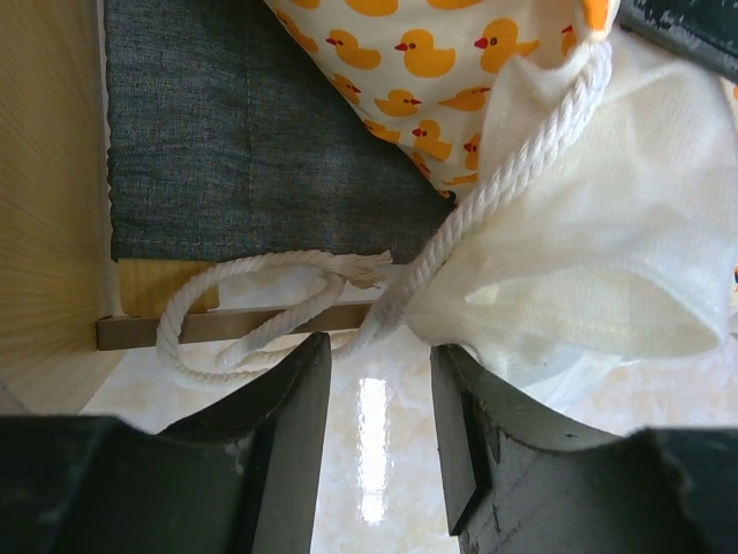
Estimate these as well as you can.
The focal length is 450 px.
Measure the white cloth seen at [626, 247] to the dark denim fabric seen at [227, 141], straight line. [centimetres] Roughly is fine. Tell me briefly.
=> Close to 14cm.
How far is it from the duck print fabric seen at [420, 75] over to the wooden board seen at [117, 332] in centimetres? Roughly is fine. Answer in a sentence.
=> The distance is about 12cm.
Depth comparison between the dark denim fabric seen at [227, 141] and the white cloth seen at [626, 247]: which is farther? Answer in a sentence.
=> The dark denim fabric is the more distant one.
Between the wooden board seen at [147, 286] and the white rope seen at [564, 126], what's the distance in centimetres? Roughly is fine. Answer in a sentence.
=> It comes to 14cm.
